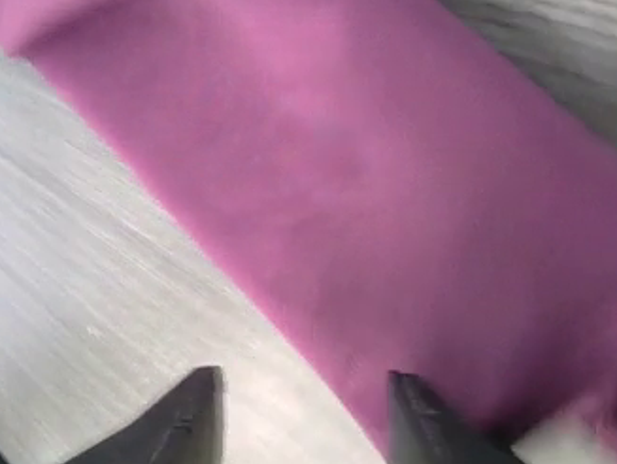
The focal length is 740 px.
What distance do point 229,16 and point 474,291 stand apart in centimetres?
7.7

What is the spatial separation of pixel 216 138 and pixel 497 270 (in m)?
0.077

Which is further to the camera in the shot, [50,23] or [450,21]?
[50,23]

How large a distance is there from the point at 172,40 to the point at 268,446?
0.408 ft

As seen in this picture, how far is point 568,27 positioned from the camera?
4.82 inches

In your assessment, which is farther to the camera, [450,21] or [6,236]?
[6,236]

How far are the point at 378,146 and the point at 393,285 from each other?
0.028 metres

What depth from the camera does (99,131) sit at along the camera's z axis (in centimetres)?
20.8

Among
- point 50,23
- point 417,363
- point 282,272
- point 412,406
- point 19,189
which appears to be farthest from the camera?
point 19,189

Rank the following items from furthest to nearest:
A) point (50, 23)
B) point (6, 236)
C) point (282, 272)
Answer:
point (6, 236) > point (50, 23) > point (282, 272)

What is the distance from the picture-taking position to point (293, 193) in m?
0.164

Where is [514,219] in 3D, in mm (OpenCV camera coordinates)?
(36, -2, 128)

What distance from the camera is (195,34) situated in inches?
6.72

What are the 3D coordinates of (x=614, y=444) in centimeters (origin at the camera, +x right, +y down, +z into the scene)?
(5.5, 3.8, 12.9)

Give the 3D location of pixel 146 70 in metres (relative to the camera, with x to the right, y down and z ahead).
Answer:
(-0.040, -0.039, 0.187)

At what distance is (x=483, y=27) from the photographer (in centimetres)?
13.4

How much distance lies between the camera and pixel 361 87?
142mm

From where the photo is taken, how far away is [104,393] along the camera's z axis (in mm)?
309

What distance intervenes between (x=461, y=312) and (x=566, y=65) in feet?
0.155

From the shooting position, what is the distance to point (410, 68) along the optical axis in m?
0.136

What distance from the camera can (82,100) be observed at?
0.208 meters

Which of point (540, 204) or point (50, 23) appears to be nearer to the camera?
point (540, 204)

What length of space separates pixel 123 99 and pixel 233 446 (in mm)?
119
